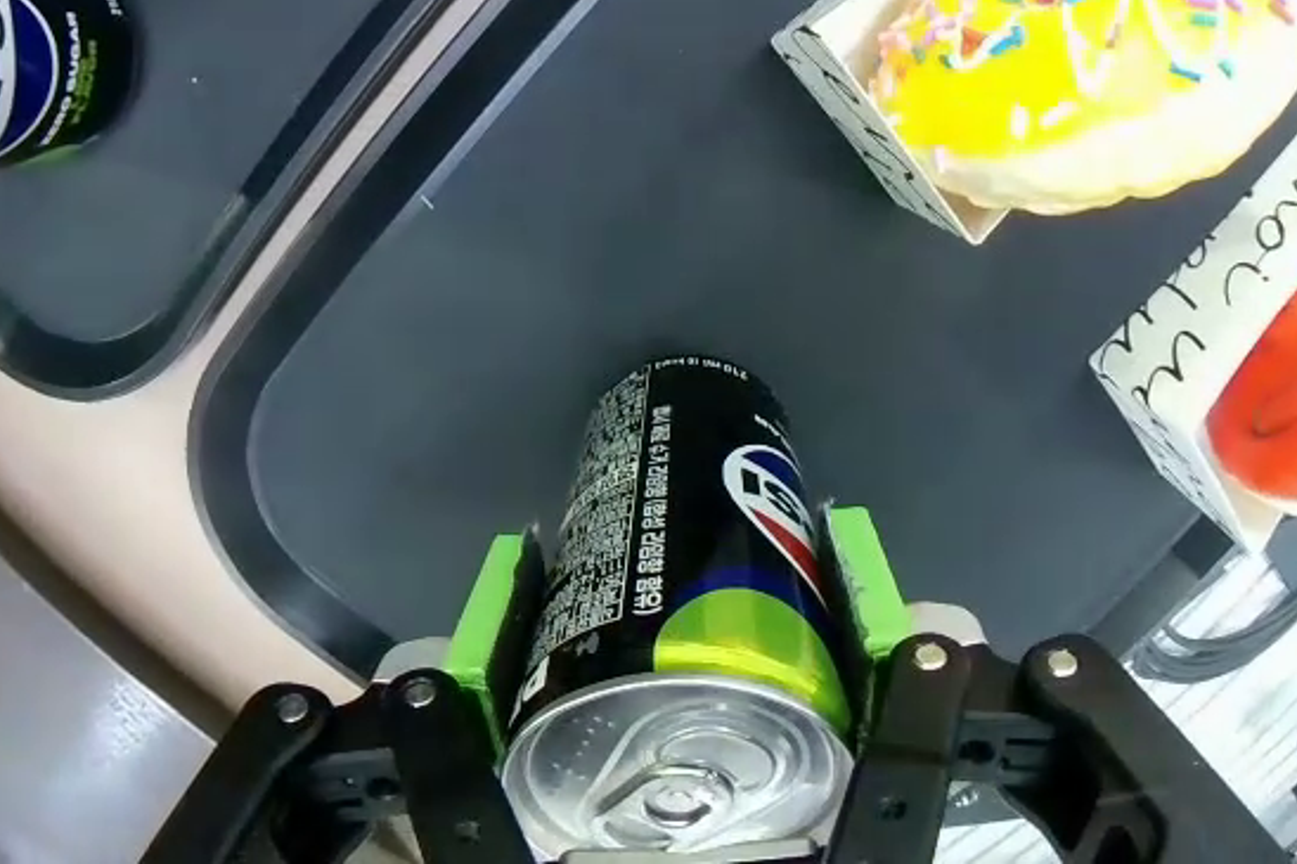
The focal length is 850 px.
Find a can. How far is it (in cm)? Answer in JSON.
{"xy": [680, 720], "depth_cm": 9.6}
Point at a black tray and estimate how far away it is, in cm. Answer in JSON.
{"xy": [611, 188], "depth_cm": 20.2}
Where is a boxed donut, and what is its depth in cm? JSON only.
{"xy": [1253, 368], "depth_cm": 16.9}
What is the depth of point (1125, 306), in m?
0.213
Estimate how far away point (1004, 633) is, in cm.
24.4
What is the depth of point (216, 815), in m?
0.074
